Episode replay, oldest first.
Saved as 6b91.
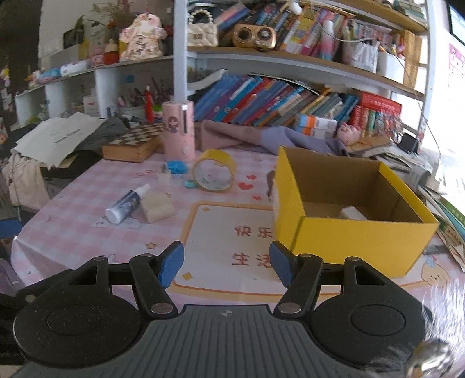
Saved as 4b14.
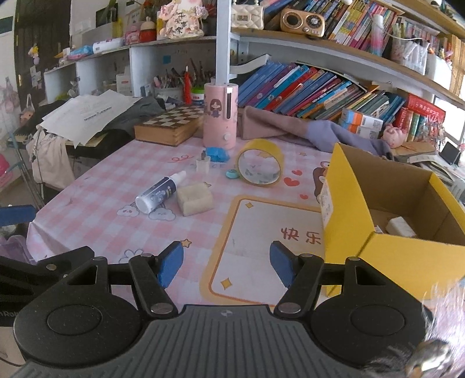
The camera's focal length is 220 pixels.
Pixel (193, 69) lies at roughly 0.862 m from the camera.
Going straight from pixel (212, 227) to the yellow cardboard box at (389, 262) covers 0.249 m.
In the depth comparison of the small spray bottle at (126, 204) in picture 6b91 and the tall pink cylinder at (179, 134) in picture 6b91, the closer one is the small spray bottle.
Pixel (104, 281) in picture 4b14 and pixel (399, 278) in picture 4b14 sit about 0.279 m from each other.
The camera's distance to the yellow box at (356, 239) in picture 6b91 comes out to 0.222 m.
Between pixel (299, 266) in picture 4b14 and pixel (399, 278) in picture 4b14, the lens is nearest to pixel (299, 266) in picture 4b14.
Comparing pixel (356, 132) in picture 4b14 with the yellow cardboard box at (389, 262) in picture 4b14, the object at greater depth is pixel (356, 132) in picture 4b14.
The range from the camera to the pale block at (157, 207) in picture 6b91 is 0.372 m.
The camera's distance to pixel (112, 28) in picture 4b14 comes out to 0.786 m.
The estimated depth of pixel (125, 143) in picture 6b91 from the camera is 0.580 m.
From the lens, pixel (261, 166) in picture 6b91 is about 0.590 m away.
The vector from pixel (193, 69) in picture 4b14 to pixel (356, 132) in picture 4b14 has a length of 0.729 m.
